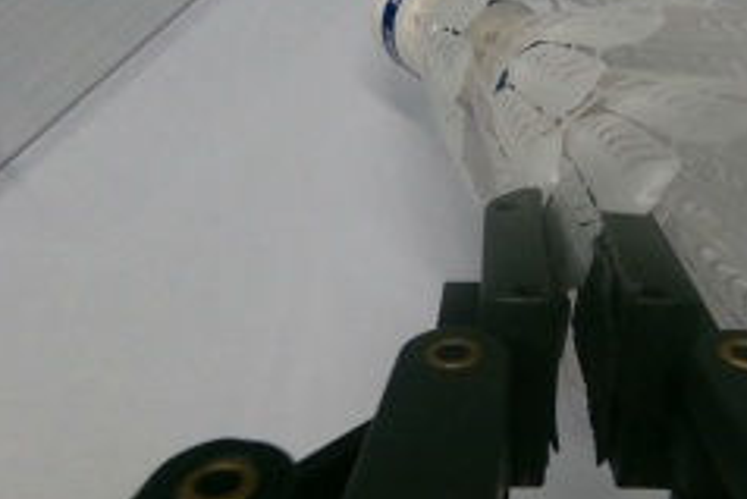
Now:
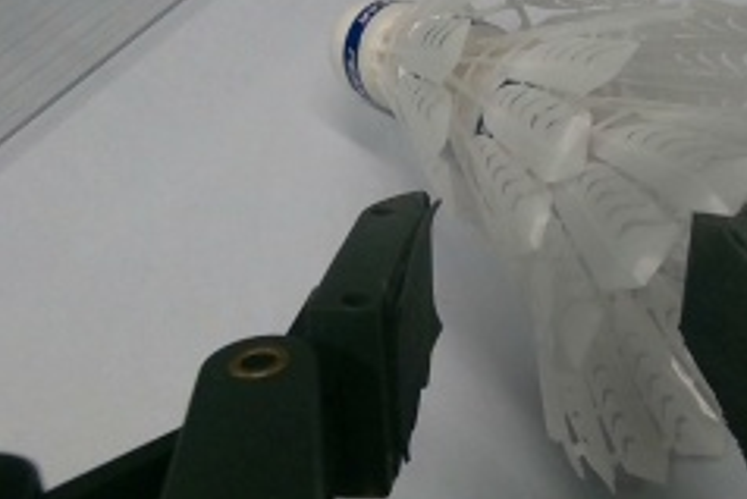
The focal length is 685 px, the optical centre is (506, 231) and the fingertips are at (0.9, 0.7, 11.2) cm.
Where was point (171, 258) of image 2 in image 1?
[235, 209]
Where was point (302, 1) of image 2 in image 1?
out of view
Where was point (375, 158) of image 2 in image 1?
[409, 121]
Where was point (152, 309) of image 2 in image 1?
[221, 254]
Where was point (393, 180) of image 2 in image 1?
[424, 141]
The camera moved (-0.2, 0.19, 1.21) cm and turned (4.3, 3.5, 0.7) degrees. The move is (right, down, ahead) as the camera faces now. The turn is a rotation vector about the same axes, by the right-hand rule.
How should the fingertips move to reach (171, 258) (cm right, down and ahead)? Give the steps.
Match in image 1: (235, 209)
Lens distortion: small, but the parallax is too slight for a reliable depth
Depth by eye ≈ 16.2 cm
Right of the camera = (x - centre x) · depth / focal length = (171 - 506) · 16.2 / 685 = -7.9 cm
Down from the camera = (y - centre y) · depth / focal length = (258 - 231) · 16.2 / 685 = 0.6 cm
Offset = (right, down, depth) - fingertips = (-7.9, 0.6, 16.2) - (0.9, 0.7, 11.2) = (-8.8, -0.1, 5.0) cm
Is that point where the fingertips would close? no
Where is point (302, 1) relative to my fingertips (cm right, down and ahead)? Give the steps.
Match in image 1: out of view, so can't triangulate
Depth by eye ≈ 20.9 cm
Right of the camera = (x - centre x) · depth / focal length = (302 - 506) · 20.9 / 685 = -6.2 cm
Down from the camera = (y - centre y) · depth / focal length = (1 - 231) · 20.9 / 685 = -7.0 cm
Offset = (right, down, depth) - fingertips = (-6.2, -7.0, 20.9) - (0.9, 0.7, 11.2) = (-7.1, -7.7, 9.7) cm
Is that point where the fingertips would close? no
